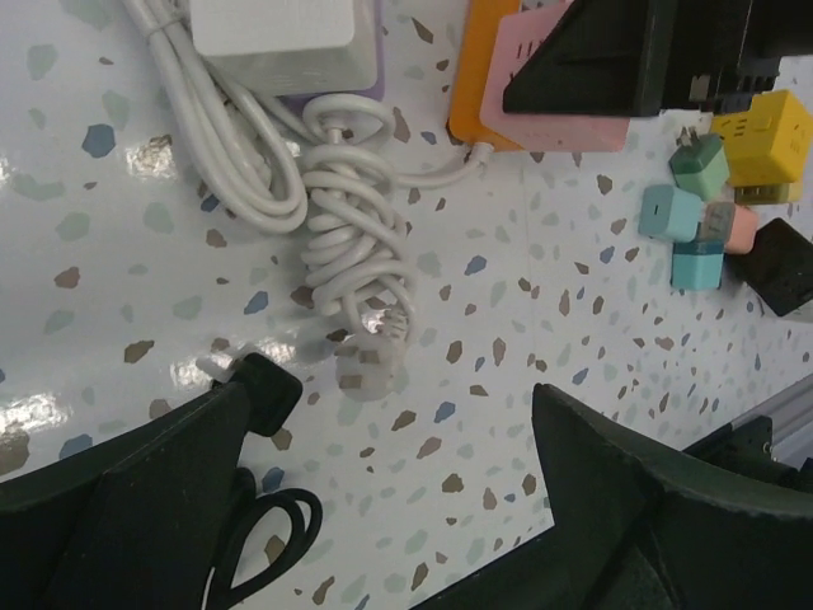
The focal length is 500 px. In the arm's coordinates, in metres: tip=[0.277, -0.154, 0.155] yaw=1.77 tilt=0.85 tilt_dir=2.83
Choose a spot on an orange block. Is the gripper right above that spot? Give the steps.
Orange block: pixel (470, 85)
Going straight down, the gripper lands at: (269, 323)
Gap right in the image ≈ 0.115 m
Gap up in the image ≈ 0.137 m
Image right, in the arm's axes = (cos(yaw), sin(yaw)) = (cos(1.77), sin(1.77)) = (-0.198, 0.980)
Image up, in the arm's axes = (-sin(yaw), cos(yaw)) = (-0.980, -0.198)
Move = gap right · image right + gap up · image up = 0.115 · (-0.198, 0.980) + 0.137 · (-0.980, -0.198) = (-0.157, 0.086) m
Target = tip + move = (0.277, -0.154) + (-0.157, 0.086) = (0.120, -0.068) m
Length of the move = √((-0.157)² + 0.086²) = 0.179 m
Lined up (within 0.02 m)? 0.179 ≥ 0.02, so no
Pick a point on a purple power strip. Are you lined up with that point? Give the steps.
Purple power strip: pixel (295, 102)
Going straight down, the gripper lands at: (269, 323)
Gap right in the image ≈ 0.010 m
Gap up in the image ≈ 0.113 m
Image right, in the arm's axes = (cos(yaw), sin(yaw)) = (cos(1.77), sin(1.77)) = (-0.198, 0.980)
Image up, in the arm's axes = (-sin(yaw), cos(yaw)) = (-0.980, -0.198)
Move = gap right · image right + gap up · image up = 0.010 · (-0.198, 0.980) + 0.113 · (-0.980, -0.198) = (-0.113, -0.013) m
Target = tip + move = (0.277, -0.154) + (-0.113, -0.013) = (0.164, -0.167) m
Length of the move = √((-0.113)² + (-0.013)²) = 0.114 m
Lined up (within 0.02 m)? 0.114 ≥ 0.02, so no
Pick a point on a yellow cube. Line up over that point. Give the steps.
Yellow cube: pixel (766, 139)
Going straight down, the gripper lands at: (269, 323)
Gap right in the image ≈ 0.402 m
Gap up in the image ≈ 0.135 m
Image right, in the arm's axes = (cos(yaw), sin(yaw)) = (cos(1.77), sin(1.77)) = (-0.198, 0.980)
Image up, in the arm's axes = (-sin(yaw), cos(yaw)) = (-0.980, -0.198)
Move = gap right · image right + gap up · image up = 0.402 · (-0.198, 0.980) + 0.135 · (-0.980, -0.198) = (-0.212, 0.367) m
Target = tip + move = (0.277, -0.154) + (-0.212, 0.367) = (0.065, 0.213) m
Length of the move = √((-0.212)² + 0.367²) = 0.424 m
Lined up before moving (within 0.02 m)? 0.424 ≥ 0.02, so no
